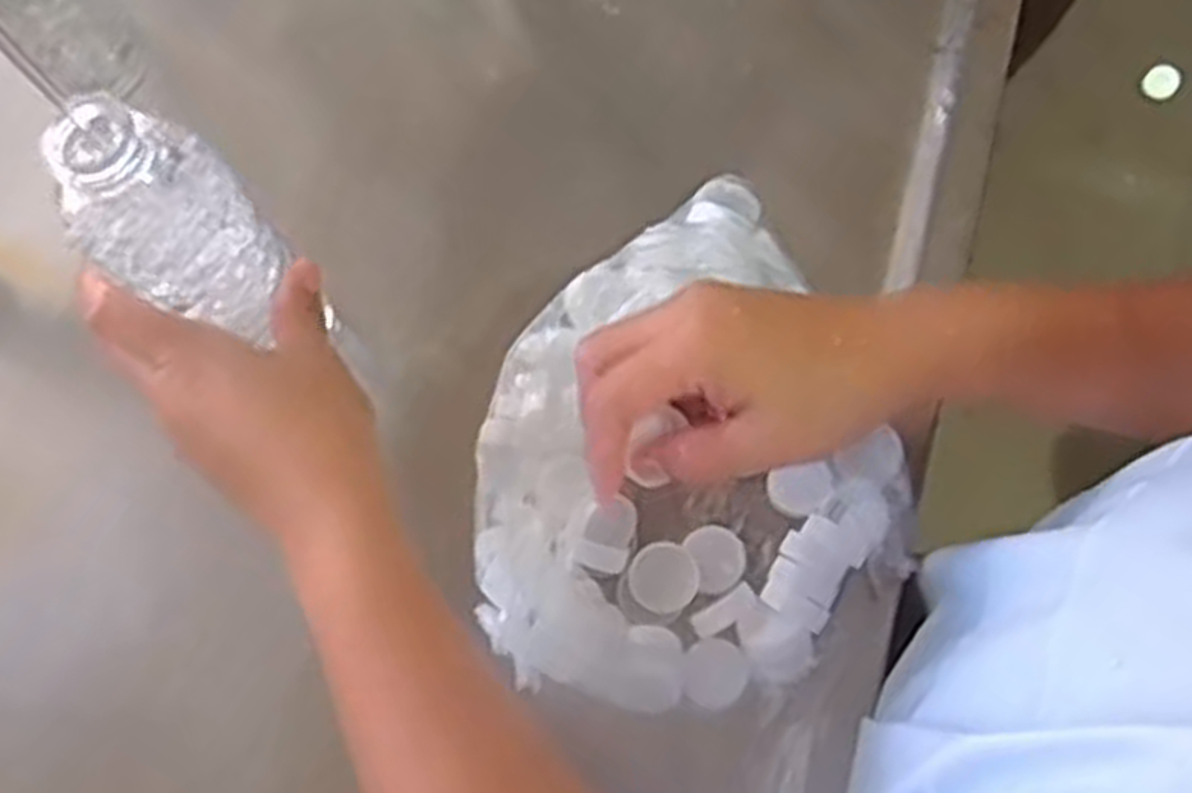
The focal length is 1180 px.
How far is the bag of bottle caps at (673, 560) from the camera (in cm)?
52.5
